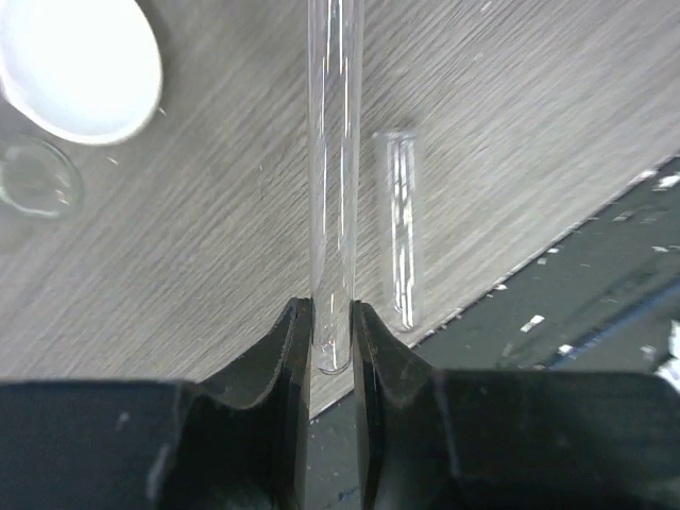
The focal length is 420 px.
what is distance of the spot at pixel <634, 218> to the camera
About 0.201 m.
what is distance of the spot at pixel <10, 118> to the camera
About 0.188 m.
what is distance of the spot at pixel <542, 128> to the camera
About 0.186 m.
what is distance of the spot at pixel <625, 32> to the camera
About 0.171 m.
